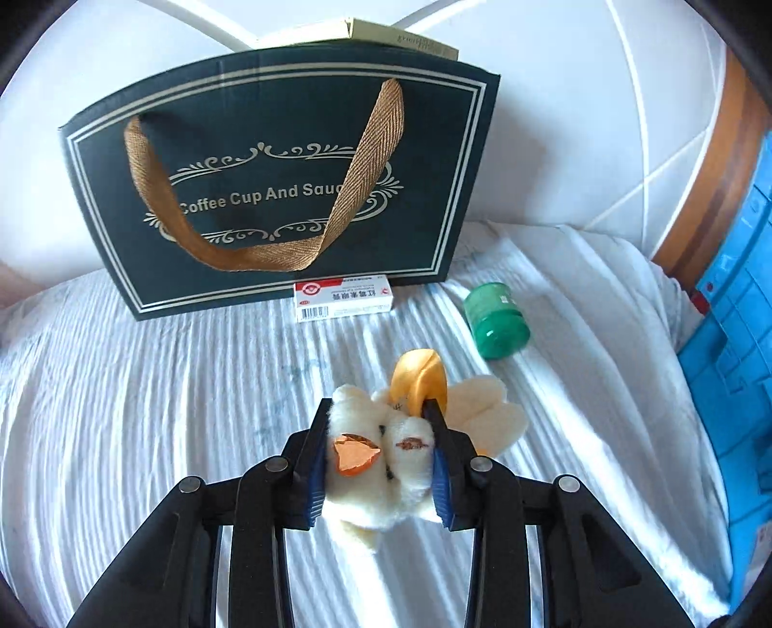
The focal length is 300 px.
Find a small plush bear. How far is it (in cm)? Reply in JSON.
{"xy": [379, 439], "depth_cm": 9.5}
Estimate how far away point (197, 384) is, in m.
0.171
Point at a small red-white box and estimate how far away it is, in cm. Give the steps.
Pixel: (320, 299)
Edge pixels: (295, 303), (391, 291)
Apparent size = √((391 - 295)² + (303 - 291)²) = 97 px
Real size ≈ 7.1 cm
Distance from the camera = focal length · real size / apparent size = 300 · 7.1 / 97 = 22.0 cm
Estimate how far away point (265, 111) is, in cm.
11.5
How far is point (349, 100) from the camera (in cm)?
12.2
